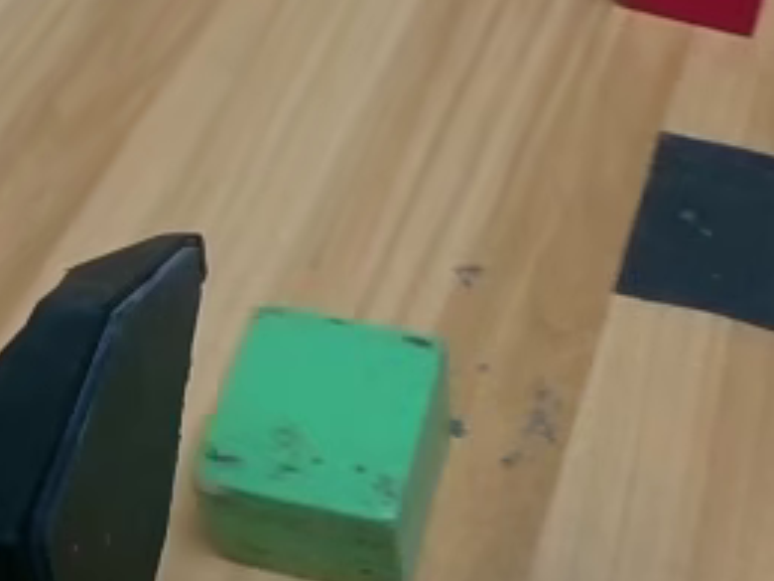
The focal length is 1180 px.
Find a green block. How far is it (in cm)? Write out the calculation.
Position in the image: (325, 439)
Endpoints: (293, 574), (354, 322)
Size in pixels = √((354 - 293)² + (574 - 322)²) = 259 px
Real size ≈ 5.2 cm
Distance from the camera = focal length × real size / size in pixels = 1180 × 5.2 / 259 = 23.7 cm
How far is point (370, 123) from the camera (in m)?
0.32
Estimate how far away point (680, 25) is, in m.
0.34
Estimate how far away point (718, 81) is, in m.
0.33
